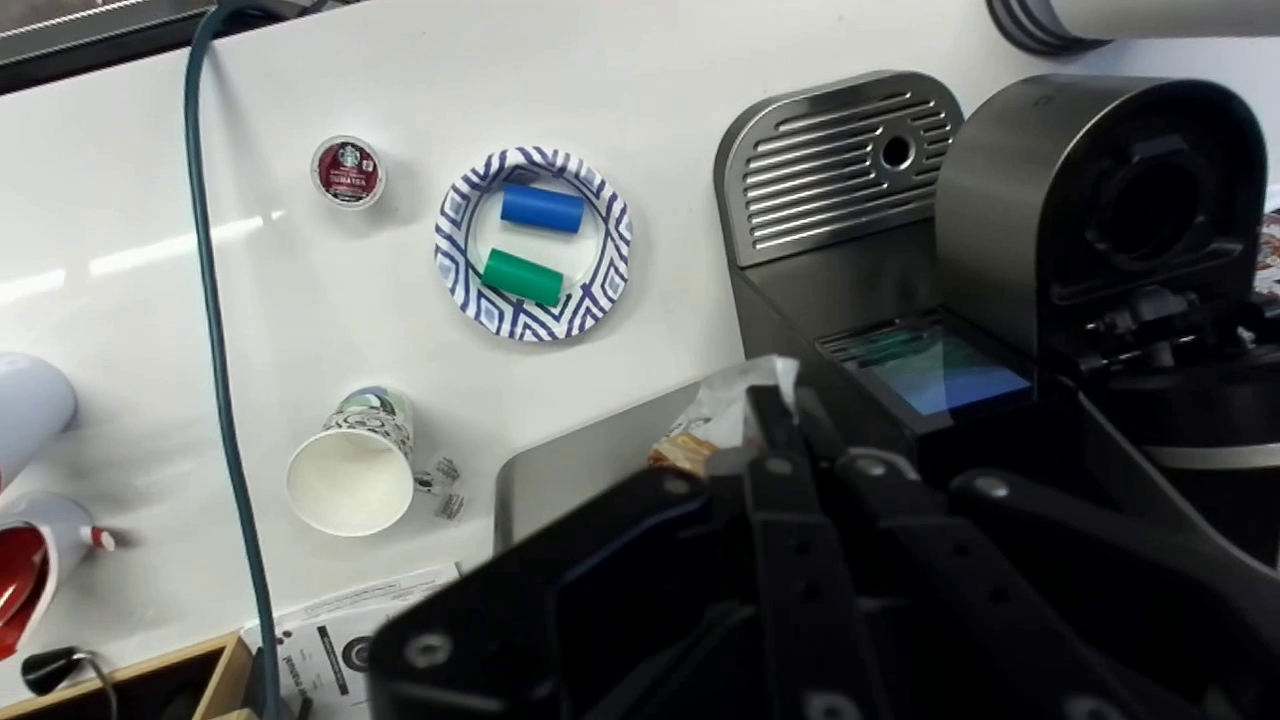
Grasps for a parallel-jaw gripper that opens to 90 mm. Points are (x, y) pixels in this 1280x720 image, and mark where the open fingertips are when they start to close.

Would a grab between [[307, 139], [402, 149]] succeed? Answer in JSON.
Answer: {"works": true}

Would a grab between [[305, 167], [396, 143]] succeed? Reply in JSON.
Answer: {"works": true}

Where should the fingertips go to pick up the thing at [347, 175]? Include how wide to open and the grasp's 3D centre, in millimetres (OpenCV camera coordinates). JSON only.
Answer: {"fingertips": [[322, 125], [386, 208]], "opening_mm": 70, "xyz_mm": [-212, -143, 537]}

